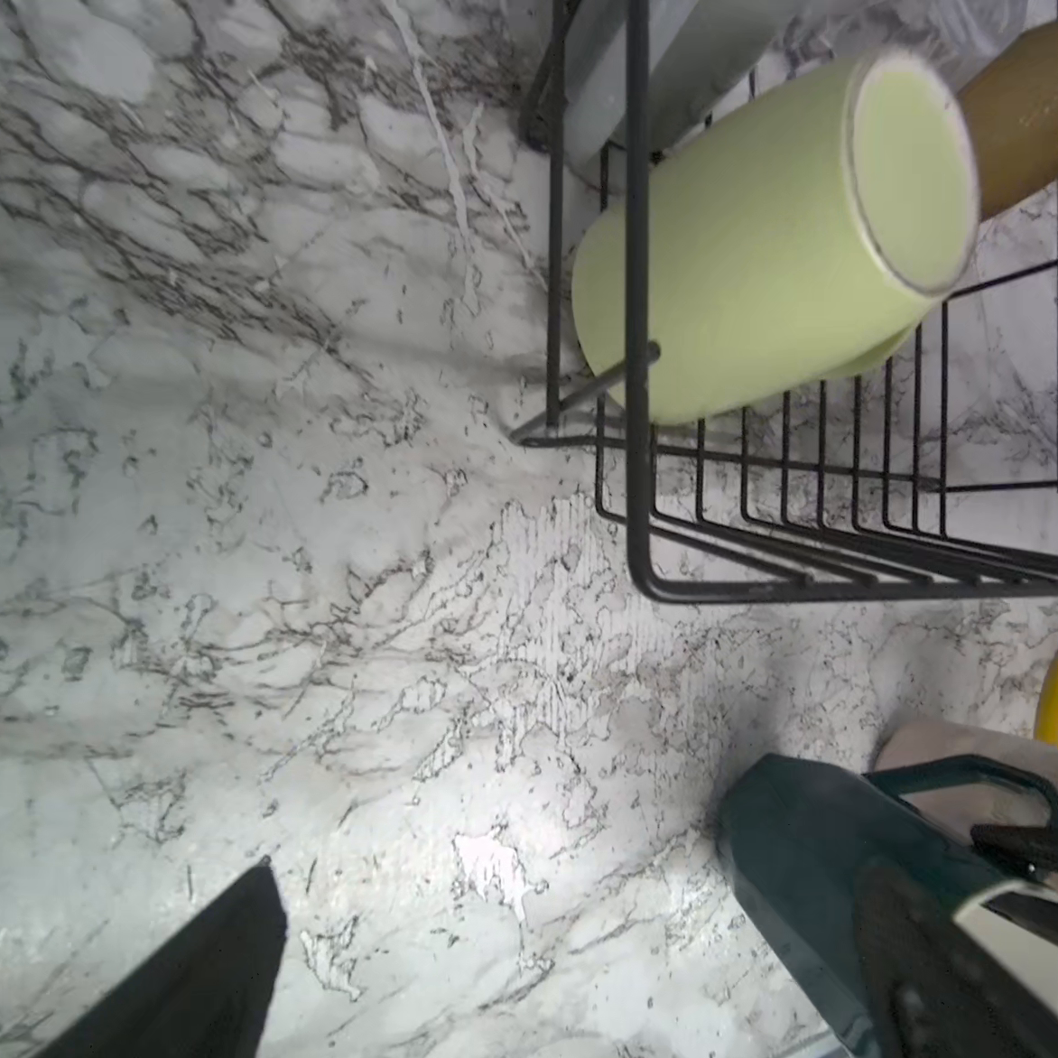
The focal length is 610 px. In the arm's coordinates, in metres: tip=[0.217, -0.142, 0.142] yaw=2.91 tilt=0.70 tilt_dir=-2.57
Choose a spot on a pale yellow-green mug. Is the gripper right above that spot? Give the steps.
Pale yellow-green mug: pixel (817, 200)
Going straight down, the gripper lands at: (364, 715)
Offset right in the picture ≈ 0.077 m
Offset up in the picture ≈ 0.130 m
Picture right, in the arm's axes = (cos(yaw), sin(yaw)) = (cos(2.91), sin(2.91)) = (-0.973, 0.230)
Picture up, in the arm's axes = (-sin(yaw), cos(yaw)) = (-0.230, -0.973)
Move = offset right × picture right + offset up × picture up = 0.077 × (-0.973, 0.230) + 0.130 × (-0.230, -0.973) = (-0.105, -0.109) m
New position = tip + move = (0.217, -0.142) + (-0.105, -0.109) = (0.112, -0.251) m
Length of the move = √((-0.105)² + (-0.109)²) = 0.151 m
Lined up (within 0.02 m)? 0.151 ≥ 0.02, so no
